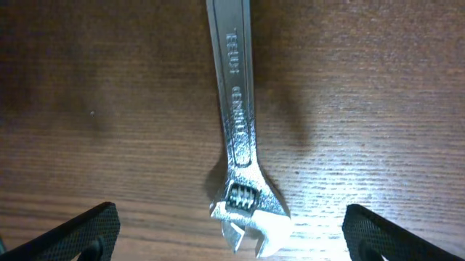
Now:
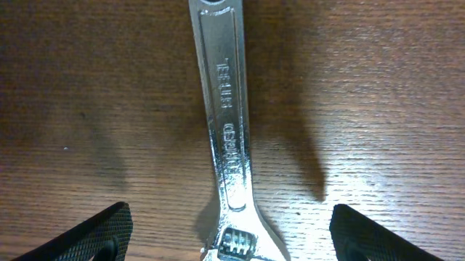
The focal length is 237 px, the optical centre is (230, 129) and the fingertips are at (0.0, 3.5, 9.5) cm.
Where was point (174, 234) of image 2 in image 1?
[186, 193]
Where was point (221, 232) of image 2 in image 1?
[228, 187]
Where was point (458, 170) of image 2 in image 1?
[438, 131]
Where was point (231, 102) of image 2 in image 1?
[238, 67]
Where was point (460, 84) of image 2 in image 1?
[439, 52]
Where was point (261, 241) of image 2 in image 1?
[264, 196]
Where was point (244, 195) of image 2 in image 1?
[249, 152]
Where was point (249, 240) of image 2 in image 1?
[253, 195]
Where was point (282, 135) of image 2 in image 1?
[283, 99]
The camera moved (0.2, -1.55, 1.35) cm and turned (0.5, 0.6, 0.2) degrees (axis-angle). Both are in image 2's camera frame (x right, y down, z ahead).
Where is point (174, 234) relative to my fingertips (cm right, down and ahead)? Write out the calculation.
Match in image 1: (186, 193)
Lens distortion: small
Without the rotation = (186, 193) rotated by (-0.5, -0.6, -0.2) degrees = (184, 196)
Disparity in y = 196 - 234 = -38 px
Pixels from centre = 196 - 129 = 67 px
Depth = (focal length · move down - pixels from centre · move ahead) / disparity = (237 · (-1.55) - 67 · 1.35) / (-38) = (-367.35 - 90.45) / (-38) = -457.8 / (-38) = 12.0 cm
Right of the camera = (x - centre x) · depth / focal length = (174 - 230) · 12.0 / 237 = -2.8 cm
Down from the camera = (y - centre y) · depth / focal length = (234 - 129) · 12.0 / 237 = 5.3 cm
From the fingertips = (right, down, depth) - fingertips = (-2.8, 5.3, 12.0) - (0.0, 3.5, 9.5) = (-2.8, 1.8, 2.5) cm
Between the fingers? no
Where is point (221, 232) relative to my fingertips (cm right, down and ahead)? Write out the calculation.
Match in image 1: (228, 187)
Lens distortion: small
Without the rotation = (228, 187) rotated by (-0.5, -0.6, -0.2) degrees = (226, 189)
Disparity in y = 189 - 232 = -43 px
Pixels from centre = 189 - 129 = 60 px
Depth = (focal length · move down - pixels from centre · move ahead) / disparity = (237 · (-1.55) - 60 · 1.35) / (-43) = (-367.35 - 81) / (-43) = -448.35 / (-43) = 10.4 cm
Right of the camera = (x - centre x) · depth / focal length = (221 - 230) · 10.4 / 237 = -0.4 cm
Down from the camera = (y - centre y) · depth / focal length = (232 - 129) · 10.4 / 237 = 4.5 cm
From the fingertips = (right, down, depth) - fingertips = (-0.4, 4.5, 10.4) - (0.0, 3.5, 9.5) = (-0.4, 1.0, 0.9) cm
Between the fingers? maybe
